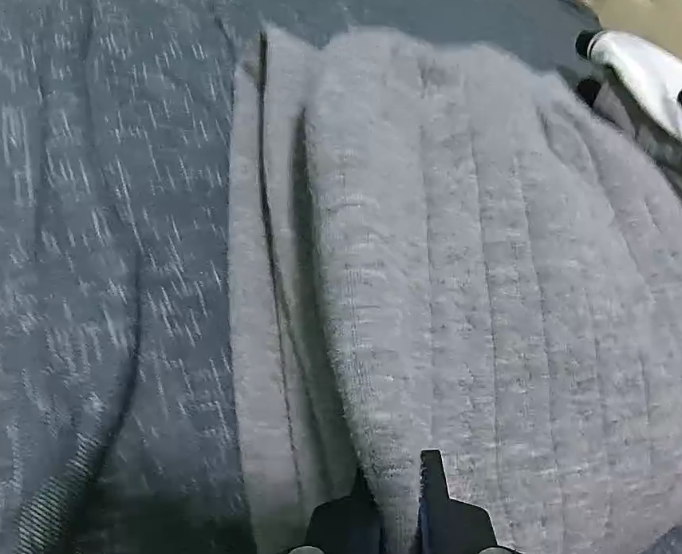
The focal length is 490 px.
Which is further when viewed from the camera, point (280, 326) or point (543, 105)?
point (543, 105)

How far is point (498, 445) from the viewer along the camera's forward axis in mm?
120

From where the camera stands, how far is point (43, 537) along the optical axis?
0.10m

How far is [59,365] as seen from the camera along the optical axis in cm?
12.7

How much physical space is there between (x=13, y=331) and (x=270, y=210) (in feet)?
0.32

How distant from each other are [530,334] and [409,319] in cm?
4.1

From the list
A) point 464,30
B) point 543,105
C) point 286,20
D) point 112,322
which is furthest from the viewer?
point 464,30

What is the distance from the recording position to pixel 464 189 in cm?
16.0

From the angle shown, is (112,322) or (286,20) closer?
(112,322)

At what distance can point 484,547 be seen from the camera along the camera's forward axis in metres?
0.07

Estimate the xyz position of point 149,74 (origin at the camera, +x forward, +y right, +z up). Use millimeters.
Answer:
(210, -94, 98)

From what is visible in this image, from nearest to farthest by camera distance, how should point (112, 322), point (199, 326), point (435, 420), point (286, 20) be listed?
point (435, 420) < point (112, 322) < point (199, 326) < point (286, 20)

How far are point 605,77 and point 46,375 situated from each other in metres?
0.60

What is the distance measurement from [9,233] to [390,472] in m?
0.14

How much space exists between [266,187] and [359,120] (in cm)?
4.6

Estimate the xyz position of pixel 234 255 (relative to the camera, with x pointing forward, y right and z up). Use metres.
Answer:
(0.177, -0.039, 0.008)

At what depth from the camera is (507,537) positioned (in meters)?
0.11

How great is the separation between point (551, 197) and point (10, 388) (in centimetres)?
19.1

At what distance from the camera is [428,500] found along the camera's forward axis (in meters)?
0.09

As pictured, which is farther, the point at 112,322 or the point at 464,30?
the point at 464,30

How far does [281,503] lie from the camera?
133 millimetres

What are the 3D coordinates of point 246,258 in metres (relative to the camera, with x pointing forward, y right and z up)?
(0.176, -0.034, 0.007)

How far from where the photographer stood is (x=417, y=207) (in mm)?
150
